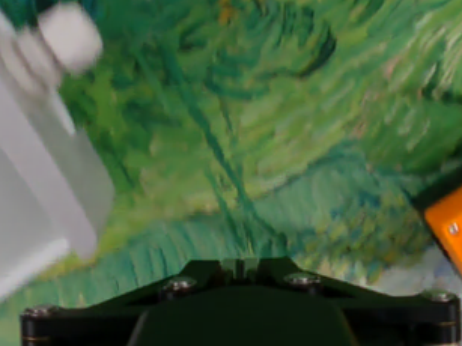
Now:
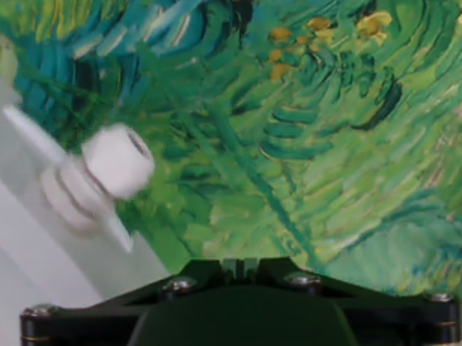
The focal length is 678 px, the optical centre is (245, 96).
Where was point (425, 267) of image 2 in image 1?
[343, 211]
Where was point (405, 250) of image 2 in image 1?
[327, 194]
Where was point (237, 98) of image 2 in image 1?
[185, 35]
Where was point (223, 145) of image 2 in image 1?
[168, 78]
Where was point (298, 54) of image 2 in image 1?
[245, 0]
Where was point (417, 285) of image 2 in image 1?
[335, 228]
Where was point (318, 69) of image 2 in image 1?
[262, 16]
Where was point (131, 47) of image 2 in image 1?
out of view
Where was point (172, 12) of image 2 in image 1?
out of view
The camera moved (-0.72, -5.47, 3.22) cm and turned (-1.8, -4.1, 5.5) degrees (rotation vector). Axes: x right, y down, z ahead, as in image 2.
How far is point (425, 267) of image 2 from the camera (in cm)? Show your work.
Match in image 1: (343, 211)
Lens distortion: small
With the camera's turn undone = (343, 211) rotated by (1.8, 4.1, -5.5) degrees = (402, 178)
Parallax in y = 178 − 267 = -89 px
Pixels from centre = 178 − 96 = 82 px
Depth = (focal length × move down − pixels from centre × move ahead) ÷ parallax = (678 × (-5.47) − 82 × 3.22) ÷ (-89) = (-3708.66 − 264.04) ÷ (-89) = -3972.7 ÷ (-89) = 44.6 cm
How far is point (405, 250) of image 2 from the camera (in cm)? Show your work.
Match in image 1: (327, 194)
Lens distortion: small
With the camera's turn undone = (327, 194) rotated by (1.8, 4.1, -5.5) degrees = (384, 163)
Parallax in y = 163 − 250 = -87 px
Pixels from centre = 163 − 96 = 67 px
Depth = (focal length × move down − pixels from centre × move ahead) ÷ parallax = (678 × (-5.47) − 67 × 3.22) ÷ (-87) = (-3708.66 − 215.74) ÷ (-87) = -3924.4 ÷ (-87) = 45.1 cm
